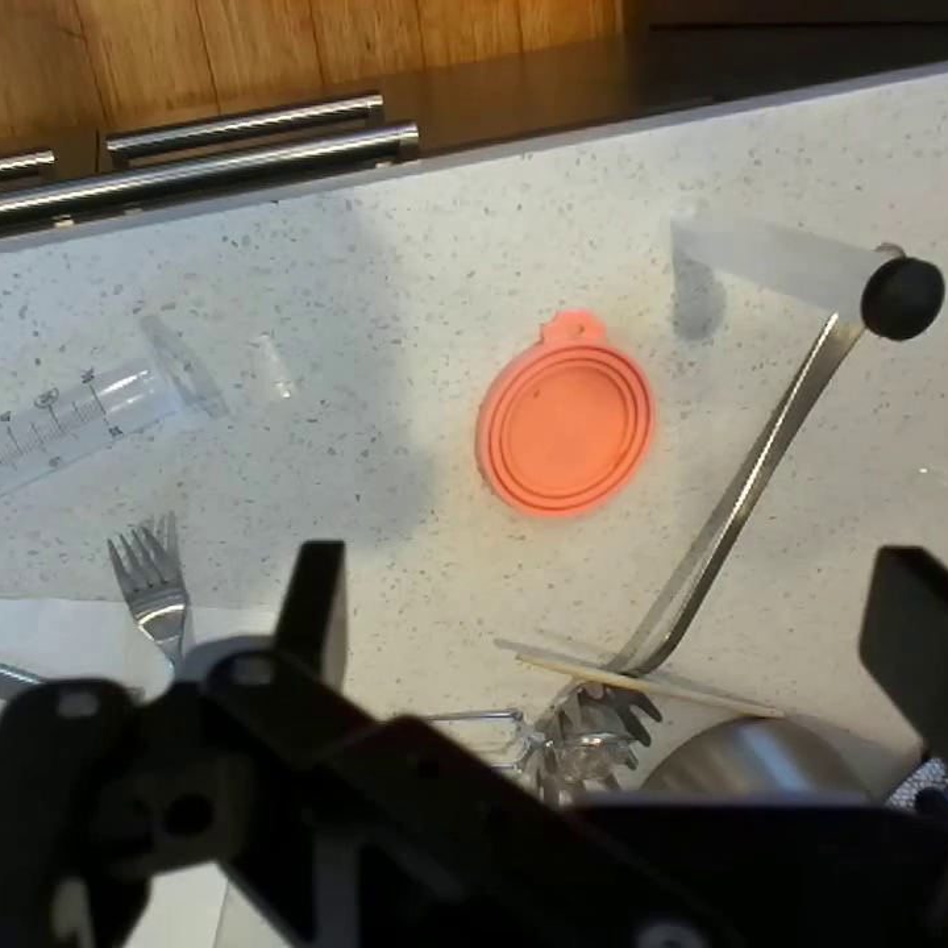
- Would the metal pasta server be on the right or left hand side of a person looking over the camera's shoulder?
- Right
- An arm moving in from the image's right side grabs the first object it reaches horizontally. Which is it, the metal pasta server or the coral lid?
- The metal pasta server
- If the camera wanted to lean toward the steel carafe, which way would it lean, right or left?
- Right
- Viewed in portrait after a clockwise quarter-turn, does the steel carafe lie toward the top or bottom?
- Bottom
